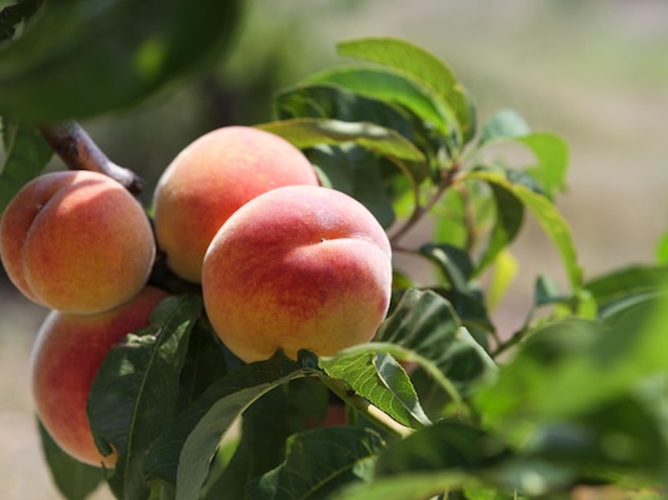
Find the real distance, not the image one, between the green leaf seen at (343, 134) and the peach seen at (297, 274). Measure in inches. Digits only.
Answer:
4.0
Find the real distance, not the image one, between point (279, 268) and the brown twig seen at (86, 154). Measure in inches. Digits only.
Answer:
4.2
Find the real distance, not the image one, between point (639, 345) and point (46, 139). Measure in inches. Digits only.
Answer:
11.1
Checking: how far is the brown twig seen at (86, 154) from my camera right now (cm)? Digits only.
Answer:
56.9
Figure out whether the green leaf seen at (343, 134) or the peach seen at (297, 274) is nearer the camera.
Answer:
peach
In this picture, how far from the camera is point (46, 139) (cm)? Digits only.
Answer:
56.2
